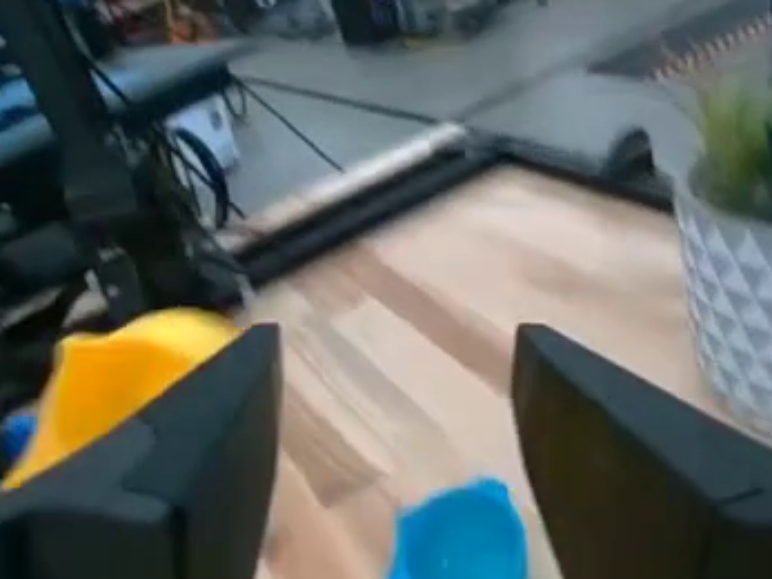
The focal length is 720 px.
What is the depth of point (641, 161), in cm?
64.0
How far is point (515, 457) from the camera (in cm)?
41.1
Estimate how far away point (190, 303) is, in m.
0.66
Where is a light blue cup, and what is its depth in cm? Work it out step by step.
Pixel: (459, 562)
Edge pixels: (394, 554), (526, 554)
Size in pixels = 526 − 394 = 132 px
True size ≈ 6.0 cm
Depth = focal length × true size / size in pixels = 720 × 6.0 / 132 = 32.7 cm
